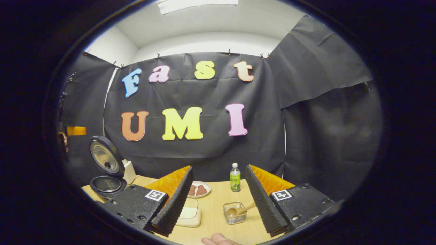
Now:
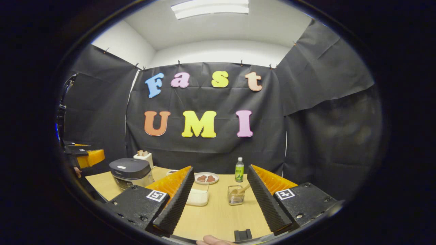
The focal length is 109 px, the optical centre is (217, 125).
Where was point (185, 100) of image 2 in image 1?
[165, 96]
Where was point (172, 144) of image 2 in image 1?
[153, 149]
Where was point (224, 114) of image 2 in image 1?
[212, 109]
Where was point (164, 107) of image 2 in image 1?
[141, 106]
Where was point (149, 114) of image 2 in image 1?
[126, 115]
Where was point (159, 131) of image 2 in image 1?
[138, 135]
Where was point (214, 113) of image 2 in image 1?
[199, 109]
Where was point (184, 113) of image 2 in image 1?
[164, 111]
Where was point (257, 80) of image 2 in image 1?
[248, 69]
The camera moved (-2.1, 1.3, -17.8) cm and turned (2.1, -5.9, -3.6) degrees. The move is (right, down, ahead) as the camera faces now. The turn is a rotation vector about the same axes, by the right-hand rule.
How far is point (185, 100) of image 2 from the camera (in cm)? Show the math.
Match in image 1: (165, 96)
Lens distortion: too large to triangulate
Depth ~ 108.6 cm
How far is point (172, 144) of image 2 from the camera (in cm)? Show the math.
Match in image 1: (153, 149)
Lens distortion: too large to triangulate
Depth ~ 101.3 cm
